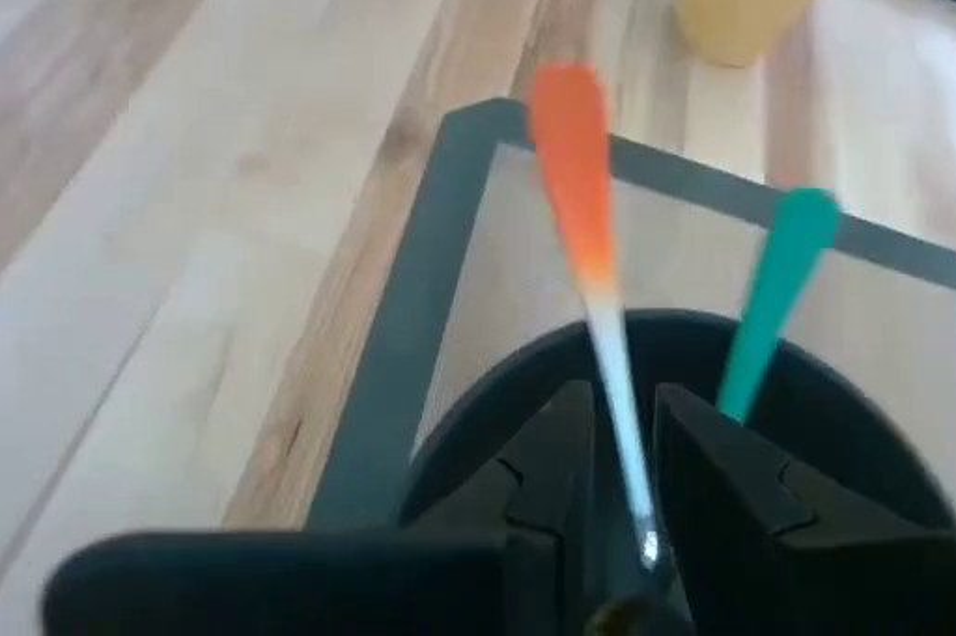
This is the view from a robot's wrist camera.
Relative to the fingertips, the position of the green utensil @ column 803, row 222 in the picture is higher.
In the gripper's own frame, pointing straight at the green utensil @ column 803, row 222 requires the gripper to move up.
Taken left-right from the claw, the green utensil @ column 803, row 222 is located 4.9 centimeters right.
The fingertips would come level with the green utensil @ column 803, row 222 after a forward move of 5.3 centimeters.
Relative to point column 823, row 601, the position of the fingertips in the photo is higher.
